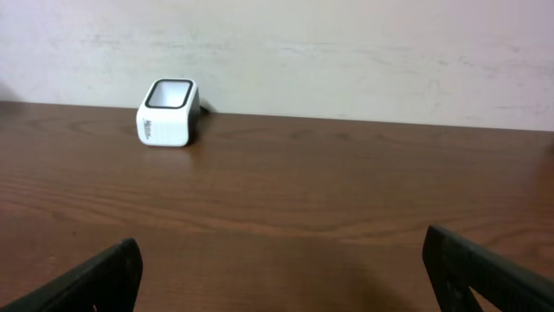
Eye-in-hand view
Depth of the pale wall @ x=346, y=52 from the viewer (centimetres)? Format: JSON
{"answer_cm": 53.5}
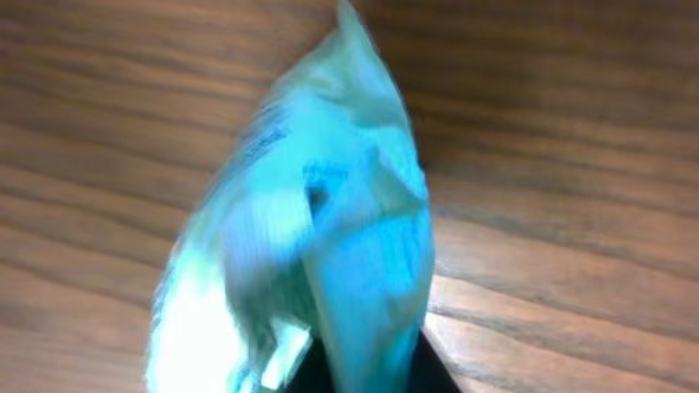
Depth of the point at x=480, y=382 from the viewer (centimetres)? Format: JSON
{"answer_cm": 13.7}
